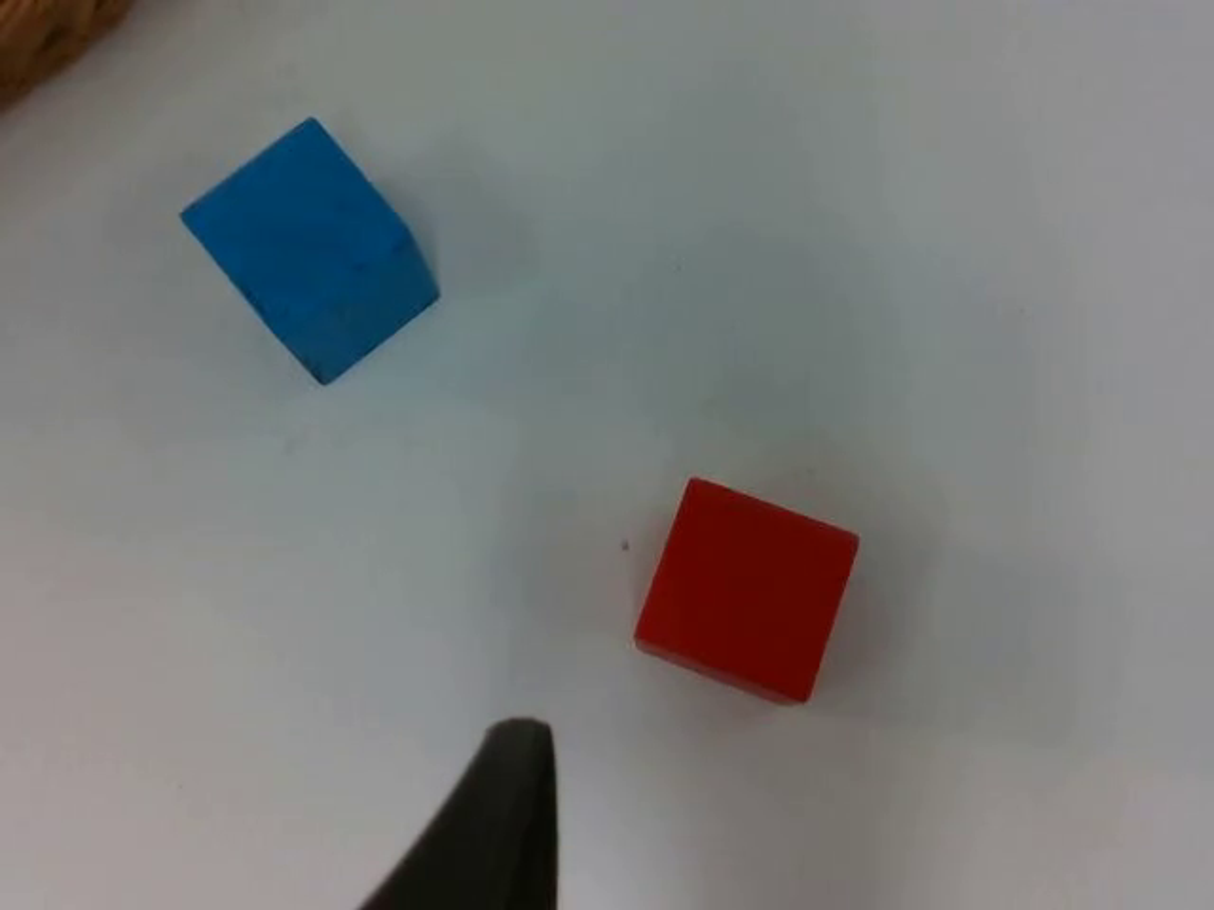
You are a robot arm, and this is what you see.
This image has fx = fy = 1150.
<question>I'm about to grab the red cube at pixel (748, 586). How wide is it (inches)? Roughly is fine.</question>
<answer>around 2in</answer>
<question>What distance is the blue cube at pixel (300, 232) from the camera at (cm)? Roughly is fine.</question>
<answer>around 34cm</answer>
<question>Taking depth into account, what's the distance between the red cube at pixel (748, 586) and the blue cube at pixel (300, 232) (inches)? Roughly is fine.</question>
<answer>around 6in</answer>
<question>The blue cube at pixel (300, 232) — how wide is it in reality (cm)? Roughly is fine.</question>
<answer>around 7cm</answer>
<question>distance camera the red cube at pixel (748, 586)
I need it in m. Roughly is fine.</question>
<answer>around 0.31m</answer>
